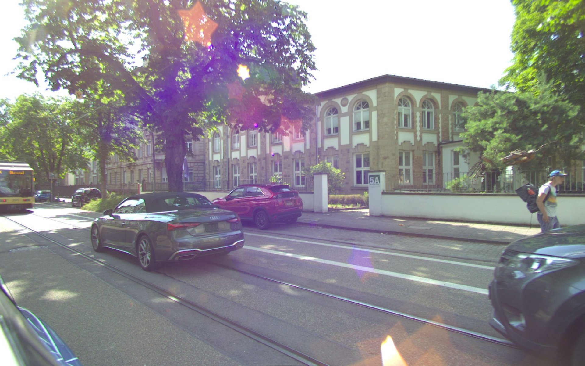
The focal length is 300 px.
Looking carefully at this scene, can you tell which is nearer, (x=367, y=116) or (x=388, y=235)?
(x=388, y=235)

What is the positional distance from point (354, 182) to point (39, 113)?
34.1 metres

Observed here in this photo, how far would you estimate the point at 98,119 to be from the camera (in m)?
22.7

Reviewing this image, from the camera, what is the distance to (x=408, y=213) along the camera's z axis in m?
12.2

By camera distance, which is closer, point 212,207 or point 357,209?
point 212,207

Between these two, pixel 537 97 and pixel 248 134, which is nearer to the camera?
pixel 537 97

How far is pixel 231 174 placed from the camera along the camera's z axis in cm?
2973

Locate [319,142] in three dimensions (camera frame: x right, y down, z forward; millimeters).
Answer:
(2356, -2815, 22637)

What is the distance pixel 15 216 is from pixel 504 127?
26.8 m

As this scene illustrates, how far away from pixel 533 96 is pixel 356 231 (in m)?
11.7

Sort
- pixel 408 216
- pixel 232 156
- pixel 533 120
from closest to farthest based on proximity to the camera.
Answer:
pixel 408 216 < pixel 533 120 < pixel 232 156

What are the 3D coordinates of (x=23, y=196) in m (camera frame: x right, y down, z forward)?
(-17.30, 0.90, 19.90)

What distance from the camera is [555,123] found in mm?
13574

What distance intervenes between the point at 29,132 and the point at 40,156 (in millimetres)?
6543

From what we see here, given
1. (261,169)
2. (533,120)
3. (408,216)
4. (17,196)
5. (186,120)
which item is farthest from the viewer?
(261,169)

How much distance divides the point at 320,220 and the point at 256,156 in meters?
16.0

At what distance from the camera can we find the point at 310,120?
45.7ft

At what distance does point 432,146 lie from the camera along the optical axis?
801 inches

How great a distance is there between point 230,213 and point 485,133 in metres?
13.6

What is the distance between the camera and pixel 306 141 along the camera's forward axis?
23391 mm

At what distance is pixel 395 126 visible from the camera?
19414 millimetres

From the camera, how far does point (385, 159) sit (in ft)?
62.7

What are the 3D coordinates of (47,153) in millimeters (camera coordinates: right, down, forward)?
(-26688, -3073, 33814)
